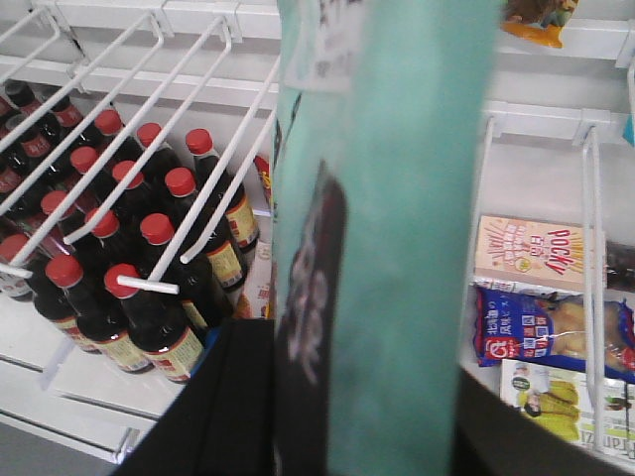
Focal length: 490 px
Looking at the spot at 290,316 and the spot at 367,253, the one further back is the spot at 290,316.
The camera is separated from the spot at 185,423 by 2.9 inches.
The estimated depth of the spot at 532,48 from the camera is 17.1 inches.
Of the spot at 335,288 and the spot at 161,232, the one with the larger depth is the spot at 161,232.
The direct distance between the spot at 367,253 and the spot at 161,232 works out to 19.5 inches.
